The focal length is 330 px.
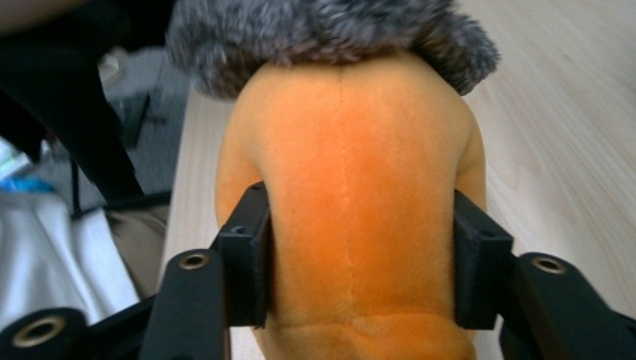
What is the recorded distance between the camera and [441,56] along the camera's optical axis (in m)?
0.091

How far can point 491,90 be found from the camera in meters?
0.273

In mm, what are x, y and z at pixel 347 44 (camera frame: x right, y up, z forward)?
(7, 33, 78)

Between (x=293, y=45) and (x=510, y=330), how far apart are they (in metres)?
0.081

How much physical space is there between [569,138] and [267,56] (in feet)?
0.814

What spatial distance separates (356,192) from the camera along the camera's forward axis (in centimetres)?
7.3

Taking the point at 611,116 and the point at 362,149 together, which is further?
the point at 611,116

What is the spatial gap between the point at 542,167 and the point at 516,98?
0.234 feet

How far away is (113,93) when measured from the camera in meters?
1.438

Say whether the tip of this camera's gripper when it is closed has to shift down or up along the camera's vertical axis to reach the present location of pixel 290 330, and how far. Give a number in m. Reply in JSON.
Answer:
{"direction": "down", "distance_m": 0.028}

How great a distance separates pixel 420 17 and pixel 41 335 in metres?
0.100

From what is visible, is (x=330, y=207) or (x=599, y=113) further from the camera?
(x=599, y=113)

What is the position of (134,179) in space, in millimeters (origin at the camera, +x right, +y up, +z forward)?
(-283, 1, 500)

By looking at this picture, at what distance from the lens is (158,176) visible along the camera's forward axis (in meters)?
1.135

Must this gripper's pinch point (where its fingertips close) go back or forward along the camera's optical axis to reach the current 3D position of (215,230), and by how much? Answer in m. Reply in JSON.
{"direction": "forward", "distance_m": 0.107}

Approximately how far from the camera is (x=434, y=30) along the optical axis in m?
0.085

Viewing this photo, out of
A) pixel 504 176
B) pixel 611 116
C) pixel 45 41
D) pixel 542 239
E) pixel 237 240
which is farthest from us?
pixel 45 41

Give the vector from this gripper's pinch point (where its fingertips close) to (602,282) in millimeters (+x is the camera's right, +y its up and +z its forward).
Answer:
(148, -50, 66)

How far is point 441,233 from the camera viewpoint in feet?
0.246

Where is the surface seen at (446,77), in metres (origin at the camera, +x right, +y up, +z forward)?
(0.039, 0.031, 0.098)

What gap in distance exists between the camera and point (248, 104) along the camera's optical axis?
0.089 meters

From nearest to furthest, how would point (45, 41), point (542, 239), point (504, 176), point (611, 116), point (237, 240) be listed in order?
point (237, 240)
point (542, 239)
point (504, 176)
point (611, 116)
point (45, 41)

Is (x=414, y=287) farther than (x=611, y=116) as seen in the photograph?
No

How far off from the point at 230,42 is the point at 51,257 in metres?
0.279

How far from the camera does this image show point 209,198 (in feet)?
0.771

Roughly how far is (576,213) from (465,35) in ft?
0.578

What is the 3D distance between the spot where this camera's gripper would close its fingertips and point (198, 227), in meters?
0.144
